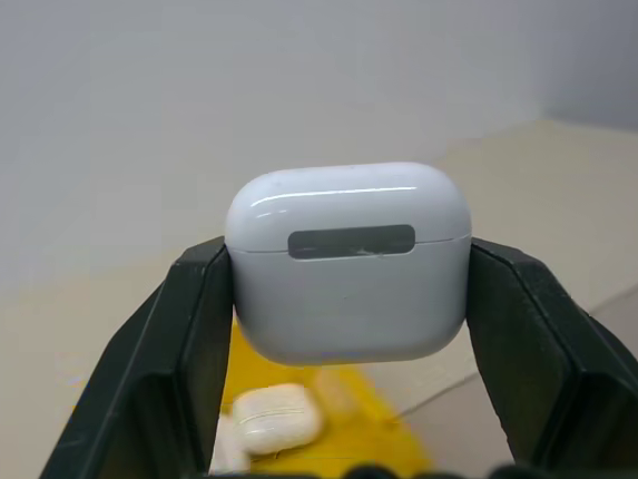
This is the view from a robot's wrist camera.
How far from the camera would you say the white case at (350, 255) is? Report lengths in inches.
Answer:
About 3.4in.
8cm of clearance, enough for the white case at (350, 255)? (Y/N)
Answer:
Y.
